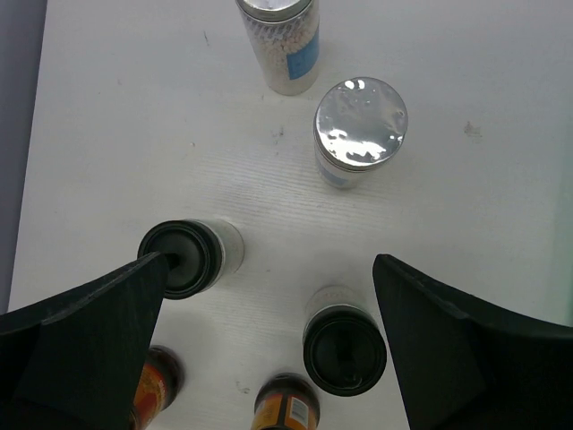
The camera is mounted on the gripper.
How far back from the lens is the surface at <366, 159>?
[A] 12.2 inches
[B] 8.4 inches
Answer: [B]
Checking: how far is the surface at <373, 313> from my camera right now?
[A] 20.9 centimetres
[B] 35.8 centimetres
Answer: [B]
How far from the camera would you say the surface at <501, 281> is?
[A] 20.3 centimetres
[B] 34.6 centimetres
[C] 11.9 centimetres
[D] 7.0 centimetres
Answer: [B]
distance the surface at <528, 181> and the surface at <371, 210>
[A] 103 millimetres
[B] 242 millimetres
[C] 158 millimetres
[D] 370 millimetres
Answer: [C]
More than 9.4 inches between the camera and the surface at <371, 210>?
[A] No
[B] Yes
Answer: [B]
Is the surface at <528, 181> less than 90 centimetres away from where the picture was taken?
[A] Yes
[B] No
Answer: [A]
